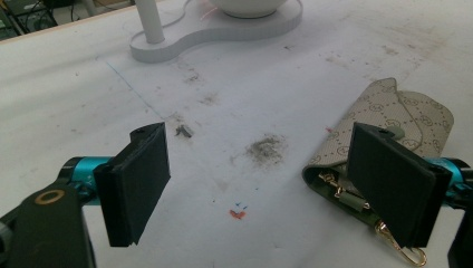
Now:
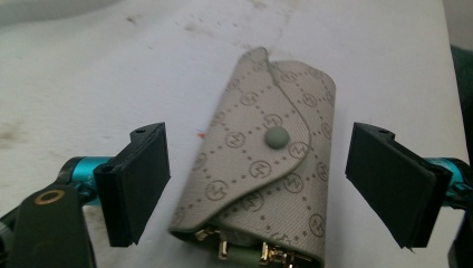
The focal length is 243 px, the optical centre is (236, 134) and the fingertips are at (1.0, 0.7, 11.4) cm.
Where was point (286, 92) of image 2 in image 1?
[407, 108]
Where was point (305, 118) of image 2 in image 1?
[420, 127]
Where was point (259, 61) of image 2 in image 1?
[388, 87]
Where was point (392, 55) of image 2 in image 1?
out of view
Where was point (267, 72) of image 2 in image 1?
[394, 93]
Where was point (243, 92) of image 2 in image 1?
[372, 103]
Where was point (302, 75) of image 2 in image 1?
[423, 103]
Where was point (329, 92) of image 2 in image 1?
[446, 121]
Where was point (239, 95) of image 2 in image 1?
[368, 104]
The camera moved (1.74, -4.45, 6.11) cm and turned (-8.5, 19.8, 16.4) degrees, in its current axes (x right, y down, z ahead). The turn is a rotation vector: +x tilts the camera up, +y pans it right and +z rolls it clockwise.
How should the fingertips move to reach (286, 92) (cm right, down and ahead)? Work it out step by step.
Match in image 1: (407, 108)
Lens distortion: small
Without the rotation = (407, 108) rotated by (8.5, -19.8, -16.4) degrees = (291, 46)
Disparity in y = 46 − 92 = -46 px
Pixels from centre = 46 − 134 = -88 px
Depth = (focal length × move down − pixels from centre × move ahead) ÷ disparity = (243 × (-4.45) − (-88) × 6.11) ÷ (-46) = (-1081.35 − (-537.68)) ÷ (-46) = -543.67 ÷ (-46) = 11.8 cm
Right of the camera = (x − centre x) × depth ÷ focal length = (286 − 236) × 11.8 ÷ 243 = 2.4 cm
Down from the camera = (y − centre y) × depth ÷ focal length = (92 − 134) × 11.8 ÷ 243 = -2.0 cm
Offset = (right, down, depth) − fingertips = (2.4, -2.0, 11.8) − (1.0, 0.7, 11.4) = (1.4, -2.7, 0.4) cm
Between the fingers? no
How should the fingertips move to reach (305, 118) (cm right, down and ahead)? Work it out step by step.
Match in image 1: (420, 127)
Lens distortion: small
Without the rotation = (420, 127) rotated by (8.5, -19.8, -16.4) degrees = (303, 61)
Disparity in y = 61 − 118 = -57 px
Pixels from centre = 61 − 134 = -73 px
Depth = (focal length × move down − pixels from centre × move ahead) ÷ disparity = (243 × (-4.45) − (-73) × 6.11) ÷ (-57) = (-1081.35 − (-446.03)) ÷ (-57) = -635.32 ÷ (-57) = 11.1 cm
Right of the camera = (x − centre x) × depth ÷ focal length = (305 − 236) × 11.1 ÷ 243 = 3.2 cm
Down from the camera = (y − centre y) × depth ÷ focal length = (118 − 134) × 11.1 ÷ 243 = -0.7 cm
Offset = (right, down, depth) − fingertips = (3.2, -0.7, 11.1) − (1.0, 0.7, 11.4) = (2.2, -1.4, -0.3) cm
Between the fingers? maybe
